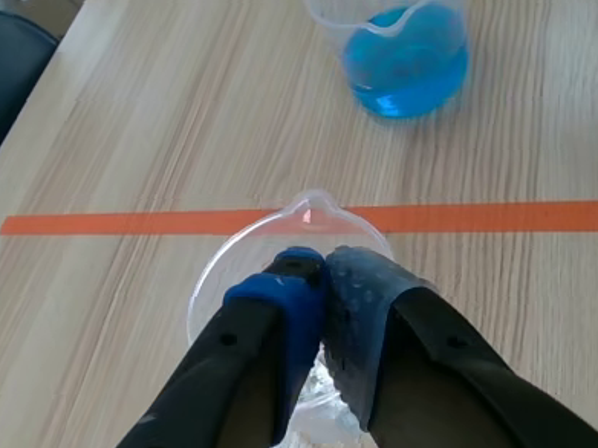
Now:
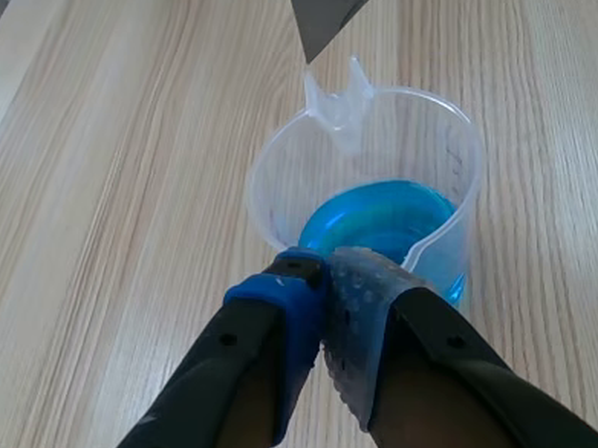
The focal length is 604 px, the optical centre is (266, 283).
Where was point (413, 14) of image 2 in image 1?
out of view
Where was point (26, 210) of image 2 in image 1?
[148, 58]
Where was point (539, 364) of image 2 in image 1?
[512, 128]
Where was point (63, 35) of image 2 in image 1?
out of view
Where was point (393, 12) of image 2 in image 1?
out of view
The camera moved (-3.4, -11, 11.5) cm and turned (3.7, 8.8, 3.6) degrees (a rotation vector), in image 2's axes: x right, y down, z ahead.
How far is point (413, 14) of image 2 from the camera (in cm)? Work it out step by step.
In image 1: out of view, so can't triangulate
Estimated depth ≈ 41.6 cm
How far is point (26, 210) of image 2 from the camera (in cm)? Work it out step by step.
In image 1: (148, 58)
Lens distortion: small
Without the rotation = (148, 58) rotated by (-3.7, -8.8, -3.6) degrees = (38, 103)
Shift in y = 103 - 210 = -107 px
Pixels from centre = 103 - 283 = -180 px
Depth = (focal length × move down - pixels from centre × move ahead) / shift = (604 × (-11) - (-180) × 11.5) / (-107) = (-6644 - (-2070)) / (-107) = -4574 / (-107) = 42.7 cm
